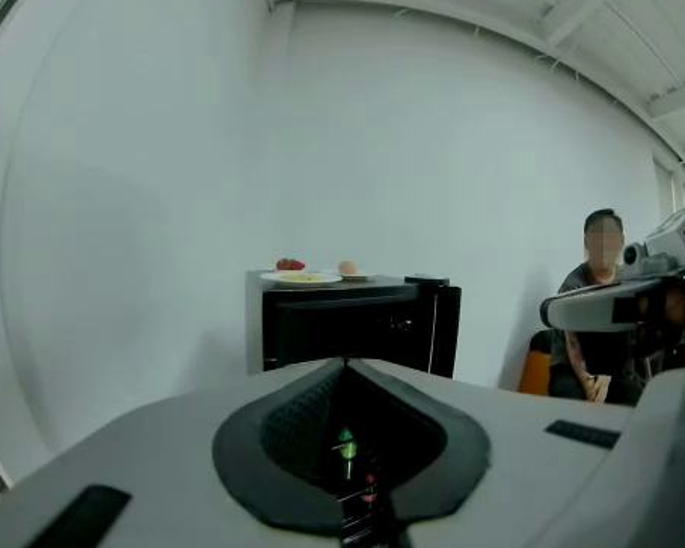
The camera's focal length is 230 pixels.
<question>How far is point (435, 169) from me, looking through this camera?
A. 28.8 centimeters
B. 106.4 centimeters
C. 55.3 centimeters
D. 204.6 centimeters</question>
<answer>B.</answer>
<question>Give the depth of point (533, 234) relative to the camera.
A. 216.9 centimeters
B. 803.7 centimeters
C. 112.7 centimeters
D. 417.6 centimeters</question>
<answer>C.</answer>
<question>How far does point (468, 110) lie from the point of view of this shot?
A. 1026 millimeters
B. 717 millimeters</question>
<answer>A.</answer>
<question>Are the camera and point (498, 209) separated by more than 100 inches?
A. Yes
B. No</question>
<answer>B.</answer>
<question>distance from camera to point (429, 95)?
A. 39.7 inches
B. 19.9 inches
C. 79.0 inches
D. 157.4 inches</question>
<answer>A.</answer>
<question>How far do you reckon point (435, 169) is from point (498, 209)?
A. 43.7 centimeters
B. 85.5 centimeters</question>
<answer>A.</answer>
